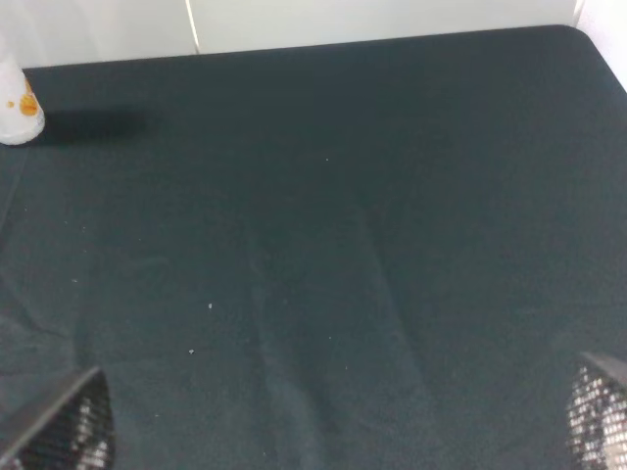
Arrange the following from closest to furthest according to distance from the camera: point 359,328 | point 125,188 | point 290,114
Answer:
point 359,328
point 125,188
point 290,114

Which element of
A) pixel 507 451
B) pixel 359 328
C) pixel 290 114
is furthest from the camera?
pixel 290 114

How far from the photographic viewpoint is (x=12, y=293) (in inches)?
16.60

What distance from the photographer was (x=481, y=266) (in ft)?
1.414

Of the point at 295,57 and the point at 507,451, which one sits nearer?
the point at 507,451

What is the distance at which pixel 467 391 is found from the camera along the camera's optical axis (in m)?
0.369

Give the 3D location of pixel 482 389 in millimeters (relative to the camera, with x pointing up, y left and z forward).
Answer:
(-94, -103, 369)

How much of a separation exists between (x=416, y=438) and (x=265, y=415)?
0.090 meters

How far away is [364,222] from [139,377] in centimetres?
19.7

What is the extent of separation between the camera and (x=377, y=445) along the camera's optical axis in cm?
34.7

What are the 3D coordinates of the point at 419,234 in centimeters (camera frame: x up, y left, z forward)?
(0.1, -7.9, 45.2)

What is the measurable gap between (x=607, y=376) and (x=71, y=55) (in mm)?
605

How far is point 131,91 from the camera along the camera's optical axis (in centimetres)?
57.4

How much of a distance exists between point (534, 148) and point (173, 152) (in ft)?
1.015

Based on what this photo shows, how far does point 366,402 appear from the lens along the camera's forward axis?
364 millimetres

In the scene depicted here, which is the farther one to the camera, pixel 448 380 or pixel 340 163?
pixel 340 163

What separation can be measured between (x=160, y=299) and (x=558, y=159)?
34.2cm

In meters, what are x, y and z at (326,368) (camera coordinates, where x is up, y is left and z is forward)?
(-0.084, -0.007, 0.379)

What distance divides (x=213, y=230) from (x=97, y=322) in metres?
0.106

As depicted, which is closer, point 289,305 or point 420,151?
point 289,305

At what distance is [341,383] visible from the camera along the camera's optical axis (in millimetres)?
372

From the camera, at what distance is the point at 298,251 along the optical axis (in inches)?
17.43

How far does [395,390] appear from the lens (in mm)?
369
